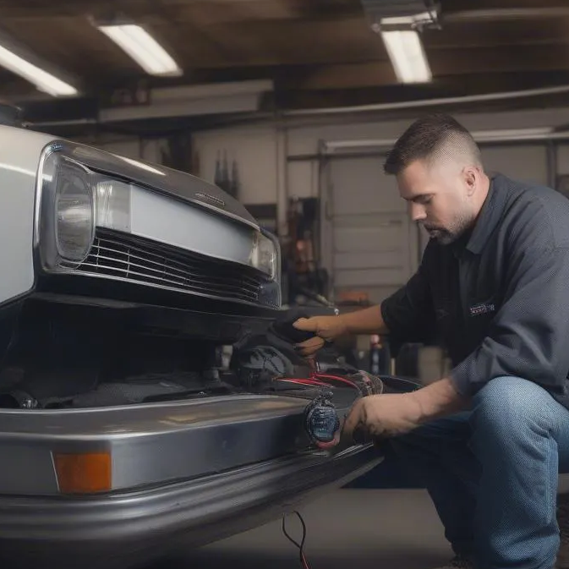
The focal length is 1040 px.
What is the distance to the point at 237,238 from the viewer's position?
239 centimetres

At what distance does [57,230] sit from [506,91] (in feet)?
23.1

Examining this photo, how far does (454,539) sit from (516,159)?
5916 millimetres

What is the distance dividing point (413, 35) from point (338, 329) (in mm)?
4266

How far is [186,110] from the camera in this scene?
875cm

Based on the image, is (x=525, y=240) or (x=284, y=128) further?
(x=284, y=128)

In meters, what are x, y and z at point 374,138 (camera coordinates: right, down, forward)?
(0.73, -1.20, 8.48)

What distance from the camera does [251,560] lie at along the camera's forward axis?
3.11 m

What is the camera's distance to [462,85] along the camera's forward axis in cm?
838

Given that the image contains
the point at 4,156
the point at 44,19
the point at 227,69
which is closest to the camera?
the point at 4,156

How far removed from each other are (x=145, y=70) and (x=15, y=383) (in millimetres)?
6712

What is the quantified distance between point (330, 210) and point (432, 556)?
5500mm

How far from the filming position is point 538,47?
7.92 m

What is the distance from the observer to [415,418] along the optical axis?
2.06m

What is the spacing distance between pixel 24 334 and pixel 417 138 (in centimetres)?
103

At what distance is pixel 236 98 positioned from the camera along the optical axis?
28.3ft

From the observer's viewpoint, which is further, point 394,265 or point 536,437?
point 394,265

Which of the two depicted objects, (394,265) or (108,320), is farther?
(394,265)

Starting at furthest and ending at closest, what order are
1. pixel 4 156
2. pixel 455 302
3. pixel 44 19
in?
pixel 44 19 → pixel 455 302 → pixel 4 156

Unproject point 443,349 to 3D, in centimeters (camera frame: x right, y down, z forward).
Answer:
(121, 50, 789)

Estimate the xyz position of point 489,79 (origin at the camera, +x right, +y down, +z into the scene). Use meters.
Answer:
(1.65, -1.65, 8.32)

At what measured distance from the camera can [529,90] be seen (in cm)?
820

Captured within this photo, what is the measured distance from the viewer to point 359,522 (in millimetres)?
3912
